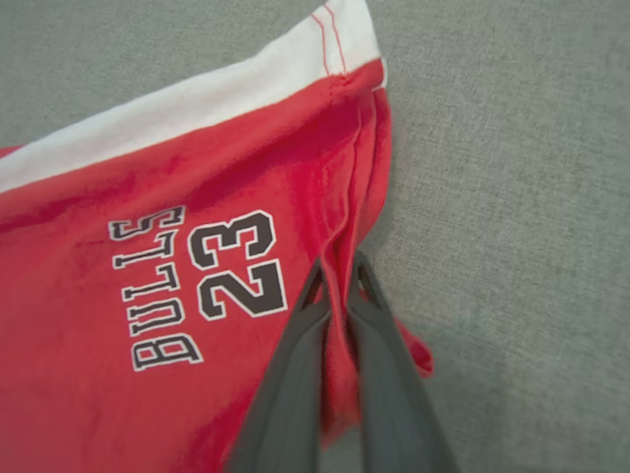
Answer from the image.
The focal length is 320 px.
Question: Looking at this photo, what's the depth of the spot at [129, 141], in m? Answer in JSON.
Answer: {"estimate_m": 0.135}

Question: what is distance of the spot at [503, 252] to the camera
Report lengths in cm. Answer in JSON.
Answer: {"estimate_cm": 10.8}

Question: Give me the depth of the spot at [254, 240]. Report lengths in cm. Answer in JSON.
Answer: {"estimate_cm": 11.6}

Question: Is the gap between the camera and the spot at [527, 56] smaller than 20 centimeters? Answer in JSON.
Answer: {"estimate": true}

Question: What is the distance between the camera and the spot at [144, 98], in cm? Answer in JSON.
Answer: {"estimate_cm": 13.5}

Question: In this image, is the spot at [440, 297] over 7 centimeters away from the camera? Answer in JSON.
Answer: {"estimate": true}

